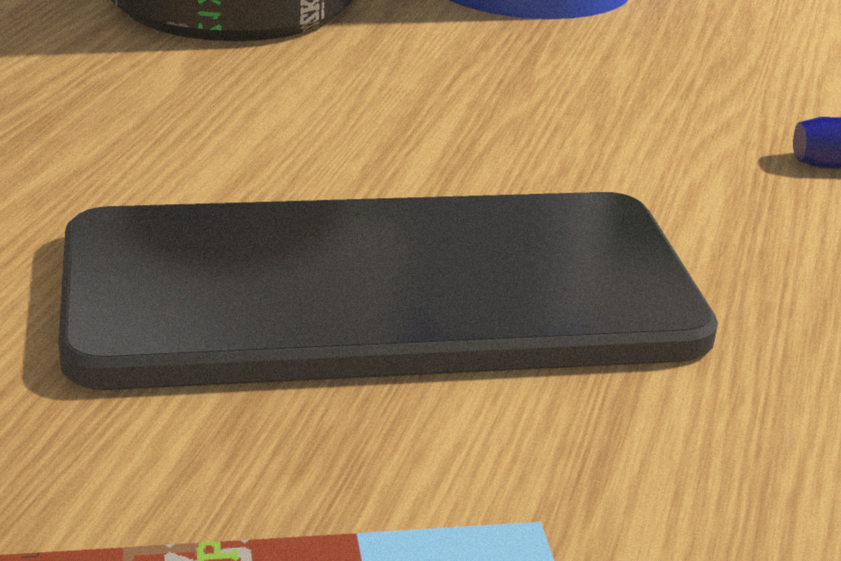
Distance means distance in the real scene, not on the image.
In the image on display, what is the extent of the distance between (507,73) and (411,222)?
121mm

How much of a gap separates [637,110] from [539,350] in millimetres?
150

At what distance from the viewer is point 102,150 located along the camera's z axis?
41.5 centimetres

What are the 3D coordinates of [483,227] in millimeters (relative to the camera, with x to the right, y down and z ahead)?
(15, -13, 372)

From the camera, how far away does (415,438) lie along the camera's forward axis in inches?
12.20

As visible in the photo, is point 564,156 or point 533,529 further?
point 564,156

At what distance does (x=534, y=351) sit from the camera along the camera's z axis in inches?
12.99

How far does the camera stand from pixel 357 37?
19.57 inches

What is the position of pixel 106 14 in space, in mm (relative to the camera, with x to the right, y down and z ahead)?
(-103, -87, 502)

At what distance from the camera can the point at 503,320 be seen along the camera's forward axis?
1.100 feet

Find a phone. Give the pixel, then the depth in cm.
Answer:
(371,289), 34.4 cm

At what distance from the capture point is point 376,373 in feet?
1.070

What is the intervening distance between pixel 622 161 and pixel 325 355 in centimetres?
13.9

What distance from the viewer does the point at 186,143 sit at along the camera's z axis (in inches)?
16.62

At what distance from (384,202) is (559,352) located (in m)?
0.072

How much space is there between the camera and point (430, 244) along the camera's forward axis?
0.363 meters

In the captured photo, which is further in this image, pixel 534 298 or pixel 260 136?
pixel 260 136

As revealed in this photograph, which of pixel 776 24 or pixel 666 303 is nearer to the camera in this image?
pixel 666 303
